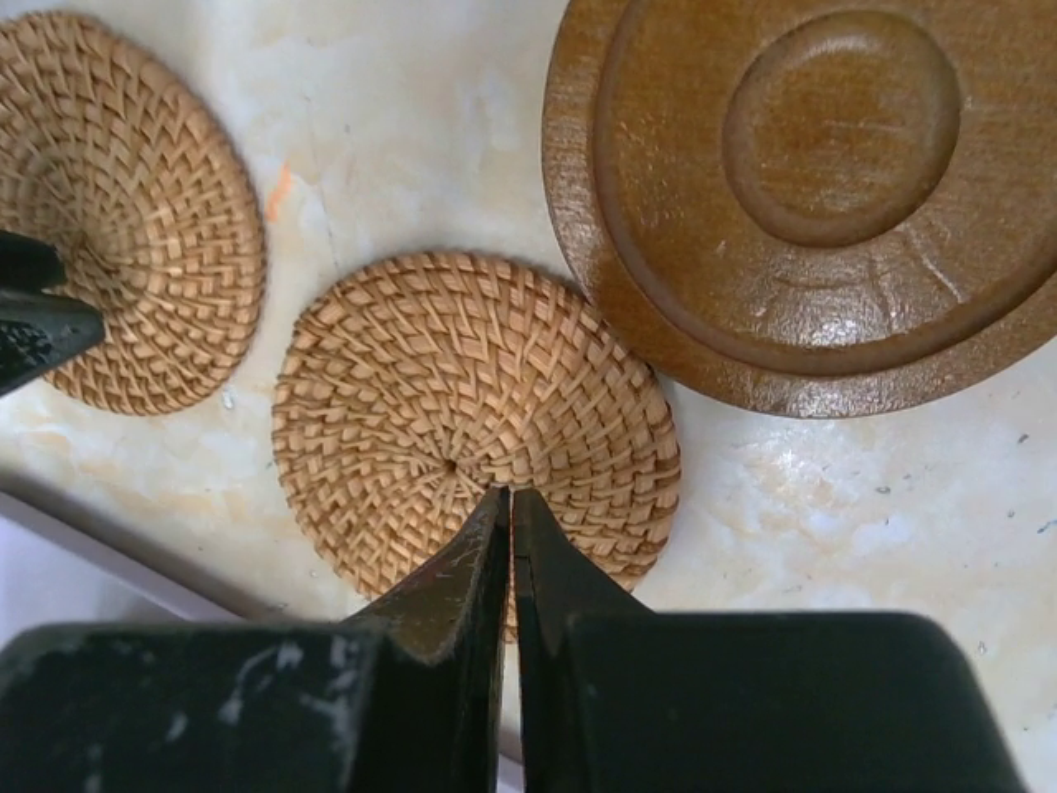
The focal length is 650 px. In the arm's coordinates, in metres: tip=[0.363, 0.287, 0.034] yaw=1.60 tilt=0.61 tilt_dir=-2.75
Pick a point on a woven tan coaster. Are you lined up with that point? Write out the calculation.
Woven tan coaster: pixel (446, 375)
Where the gripper would land, going straight down: (521, 473)
Error right in the image ~ -0.018 m
Error up in the image ~ 0.024 m
Image right, in the arm's axes = (cos(yaw), sin(yaw)) = (cos(1.60), sin(1.60)) = (-0.029, 1.000)
Image up, in the arm's axes = (-sin(yaw), cos(yaw)) = (-1.000, -0.029)
Move = error right * image right + error up * image up = -0.018 * (-0.029, 1.000) + 0.024 * (-1.000, -0.029) = (-0.023, -0.019) m
Goal = tip + move = (0.363, 0.287) + (-0.023, -0.019) = (0.340, 0.268) m
Length of the move = sqrt((-0.023)**2 + (-0.019)**2) = 0.030 m
Lined up (within 0.02 m)? 0.030 >= 0.02, so no
